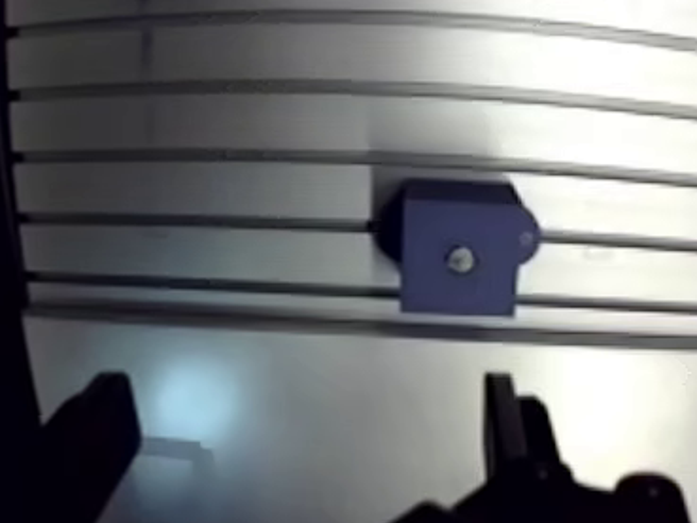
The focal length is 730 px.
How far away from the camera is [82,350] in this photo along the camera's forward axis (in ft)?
1.86

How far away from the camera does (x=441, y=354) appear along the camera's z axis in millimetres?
533

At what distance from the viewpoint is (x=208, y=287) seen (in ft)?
1.81

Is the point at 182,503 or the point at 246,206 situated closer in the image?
the point at 246,206

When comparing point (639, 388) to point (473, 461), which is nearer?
point (639, 388)

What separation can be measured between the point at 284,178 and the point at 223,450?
0.23 m

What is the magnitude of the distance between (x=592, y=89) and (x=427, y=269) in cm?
17.3

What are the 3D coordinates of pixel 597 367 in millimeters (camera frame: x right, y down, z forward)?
(188, 80, 523)

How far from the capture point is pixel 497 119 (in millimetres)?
487

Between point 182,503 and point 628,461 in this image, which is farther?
point 182,503

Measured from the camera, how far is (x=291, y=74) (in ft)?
1.62

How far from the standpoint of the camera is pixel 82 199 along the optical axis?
21.24 inches

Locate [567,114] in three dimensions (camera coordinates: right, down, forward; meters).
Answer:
(0.150, -0.104, 0.479)

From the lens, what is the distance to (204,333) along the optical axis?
54.8 centimetres

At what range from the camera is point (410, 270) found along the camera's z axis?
1.486 feet

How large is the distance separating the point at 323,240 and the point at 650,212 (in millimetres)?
239

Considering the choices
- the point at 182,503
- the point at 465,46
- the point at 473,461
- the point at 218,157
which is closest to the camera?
the point at 465,46

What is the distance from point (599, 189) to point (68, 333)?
16.87 inches

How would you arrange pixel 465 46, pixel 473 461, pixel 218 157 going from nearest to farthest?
1. pixel 465 46
2. pixel 218 157
3. pixel 473 461

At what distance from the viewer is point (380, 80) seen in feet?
1.61

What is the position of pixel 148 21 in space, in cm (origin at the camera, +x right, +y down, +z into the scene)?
(-15.0, -17.6, 49.9)

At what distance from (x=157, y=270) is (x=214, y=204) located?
7.2cm

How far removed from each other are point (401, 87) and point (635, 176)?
179 mm
